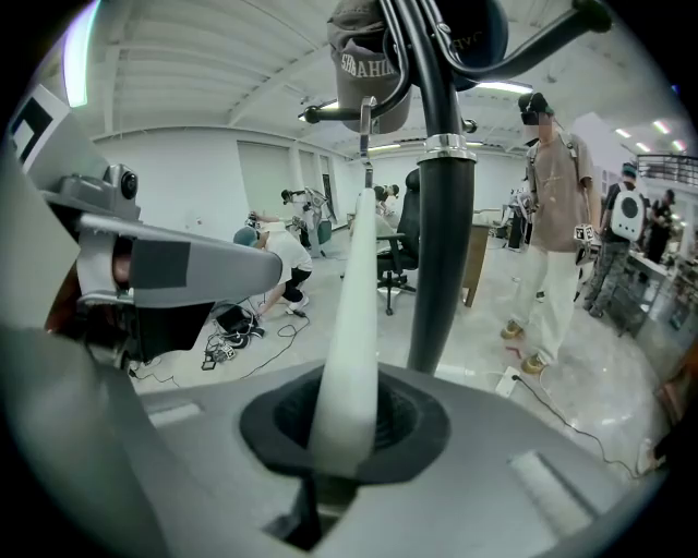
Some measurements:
black coat stand pole (x, y) ... [442, 241]
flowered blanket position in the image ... Not found.
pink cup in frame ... No.
